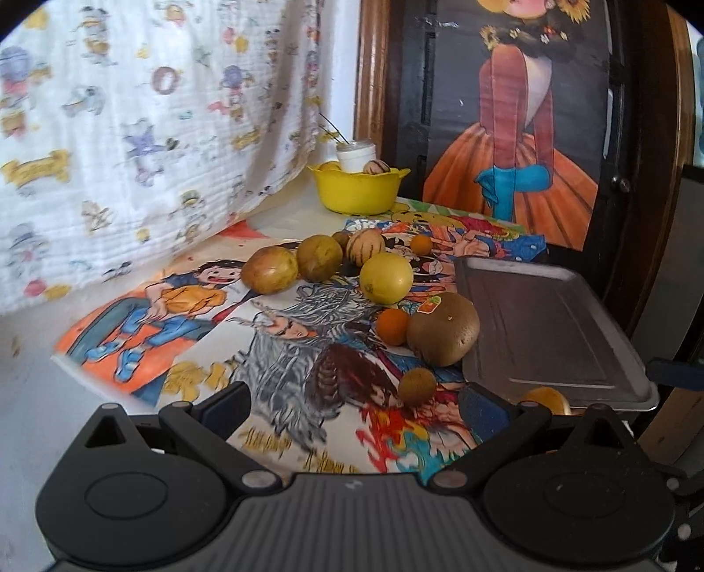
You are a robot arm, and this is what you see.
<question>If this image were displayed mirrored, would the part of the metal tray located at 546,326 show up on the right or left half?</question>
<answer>Left.</answer>
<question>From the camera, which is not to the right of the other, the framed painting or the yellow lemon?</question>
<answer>The yellow lemon.</answer>
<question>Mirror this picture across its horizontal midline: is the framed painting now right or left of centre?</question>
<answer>Right.</answer>
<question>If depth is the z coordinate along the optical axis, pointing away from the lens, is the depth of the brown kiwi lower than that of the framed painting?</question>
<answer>Yes.</answer>
